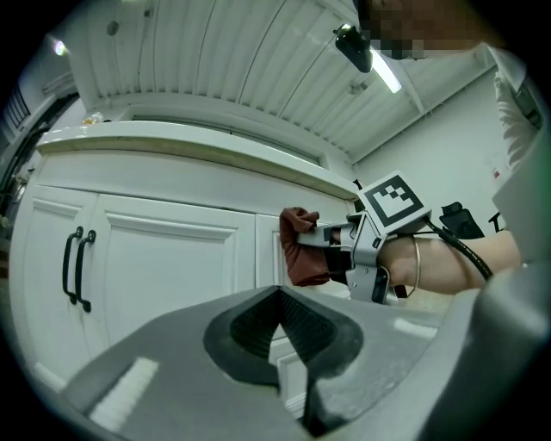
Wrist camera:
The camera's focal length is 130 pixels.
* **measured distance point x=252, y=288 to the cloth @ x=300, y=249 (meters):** 0.10
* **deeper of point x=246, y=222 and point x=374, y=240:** point x=246, y=222
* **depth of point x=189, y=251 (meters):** 0.17
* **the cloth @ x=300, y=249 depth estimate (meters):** 0.21
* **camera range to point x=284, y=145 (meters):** 2.13
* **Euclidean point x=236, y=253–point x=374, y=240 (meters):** 0.19
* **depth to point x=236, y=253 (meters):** 0.20
